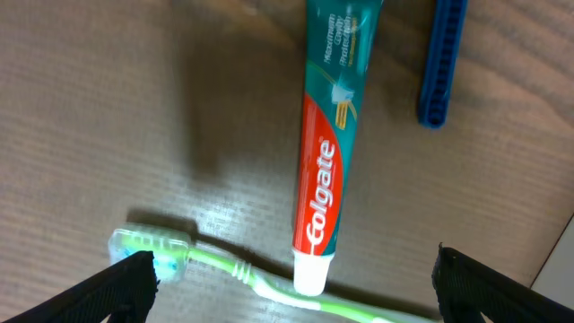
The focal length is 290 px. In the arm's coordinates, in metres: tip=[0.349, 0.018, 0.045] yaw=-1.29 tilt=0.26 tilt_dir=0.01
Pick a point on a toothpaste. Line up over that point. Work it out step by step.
Toothpaste: pixel (342, 19)
Spot straight below the gripper: (279, 205)
Offset right in the picture: about 0.026 m
Offset up in the picture: about 0.087 m
Picture right, in the arm's axes = (cos(yaw), sin(yaw)) = (cos(-1.29), sin(-1.29)) = (0.277, -0.961)
Picture up, in the arm's axes = (-sin(yaw), cos(yaw)) = (0.961, 0.277)
Move = offset right * picture right + offset up * picture up = 0.026 * (0.277, -0.961) + 0.087 * (0.961, 0.277) = (0.091, -0.001) m
Target = tip + move = (0.349, 0.018) + (0.091, -0.001) = (0.440, 0.017) m
Length of the move = sqrt(0.091^2 + (-0.001)^2) = 0.091 m
Lined up already (within 0.02 m)? 0.091 >= 0.02, so no
